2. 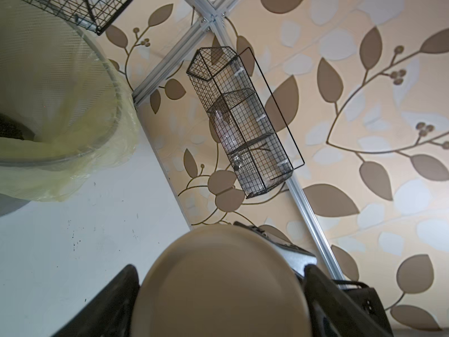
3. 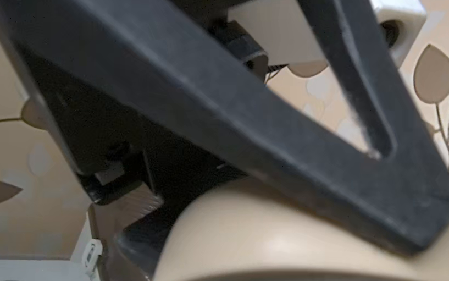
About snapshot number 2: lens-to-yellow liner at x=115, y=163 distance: 29.3 centimetres
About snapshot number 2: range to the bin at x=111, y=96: 30.6 centimetres
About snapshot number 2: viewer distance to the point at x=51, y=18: 26.9 centimetres
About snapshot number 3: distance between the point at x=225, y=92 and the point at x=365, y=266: 3.8 centimetres
